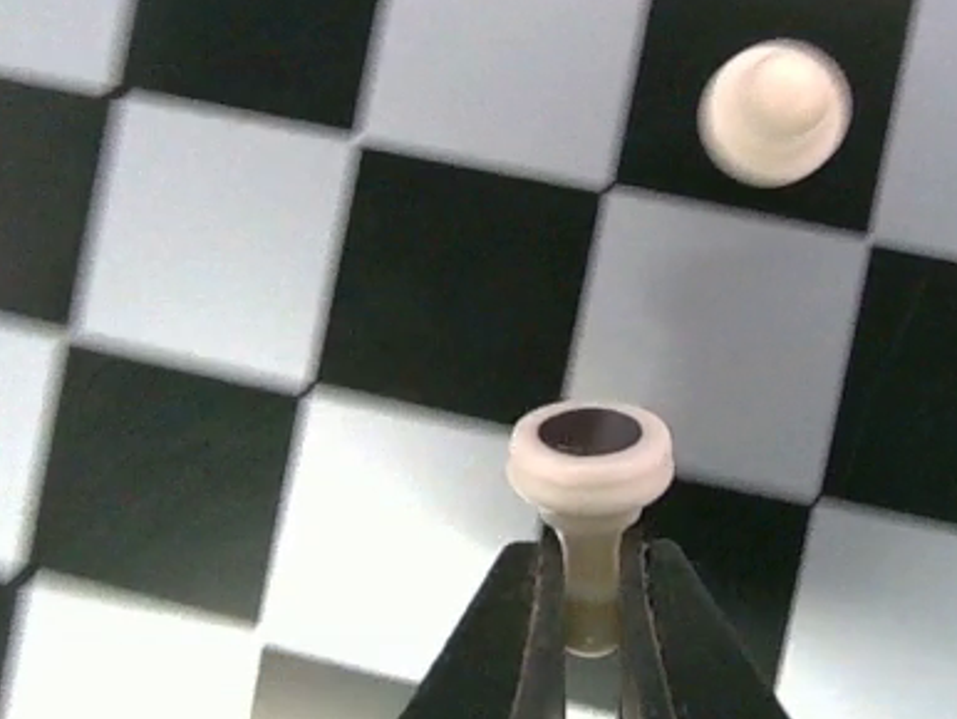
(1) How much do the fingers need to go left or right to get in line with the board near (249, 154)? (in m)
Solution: I need to move sideways to line up with the board near (249, 154), and the move is 0.043 m to the left.
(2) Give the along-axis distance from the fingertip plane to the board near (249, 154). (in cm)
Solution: Along the gripper's pointing direction, the board near (249, 154) lies ahead of the fingertips by 4.2 cm.
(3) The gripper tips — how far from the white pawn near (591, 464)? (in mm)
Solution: The distance from the fingertips to the white pawn near (591, 464) is 14 mm.
